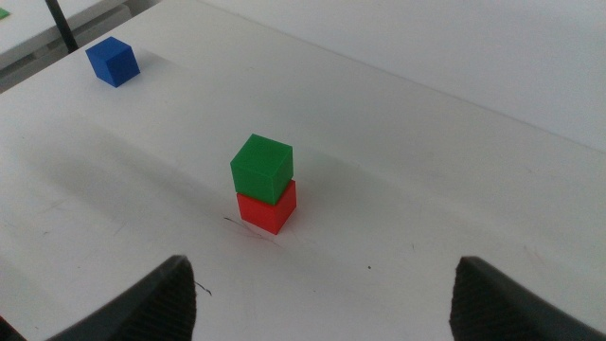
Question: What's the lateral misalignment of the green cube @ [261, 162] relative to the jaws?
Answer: Left 0.052 m

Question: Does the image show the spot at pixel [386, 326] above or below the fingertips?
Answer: Below

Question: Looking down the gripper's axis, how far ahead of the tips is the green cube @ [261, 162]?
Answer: 0.325 m

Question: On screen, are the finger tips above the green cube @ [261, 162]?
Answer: No

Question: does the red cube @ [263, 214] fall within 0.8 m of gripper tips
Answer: Yes

